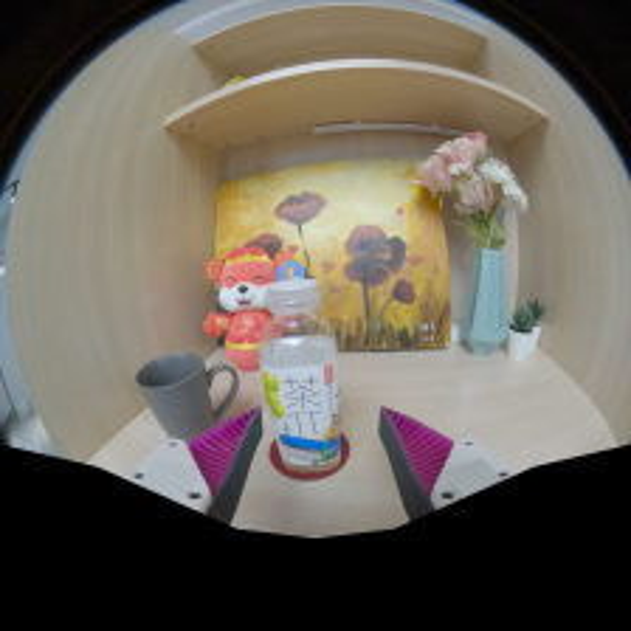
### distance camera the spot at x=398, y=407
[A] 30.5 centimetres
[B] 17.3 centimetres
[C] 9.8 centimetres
[A] 30.5 centimetres

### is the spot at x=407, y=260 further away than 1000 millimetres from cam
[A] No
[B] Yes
[A] No

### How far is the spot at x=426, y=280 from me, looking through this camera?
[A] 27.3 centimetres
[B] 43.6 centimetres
[B] 43.6 centimetres

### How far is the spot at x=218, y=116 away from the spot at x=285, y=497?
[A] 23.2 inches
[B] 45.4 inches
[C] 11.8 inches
[A] 23.2 inches

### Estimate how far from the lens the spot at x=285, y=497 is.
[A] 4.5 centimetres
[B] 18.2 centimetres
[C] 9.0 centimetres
[B] 18.2 centimetres

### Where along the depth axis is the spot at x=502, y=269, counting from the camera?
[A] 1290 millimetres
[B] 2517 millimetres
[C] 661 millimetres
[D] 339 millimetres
[D] 339 millimetres

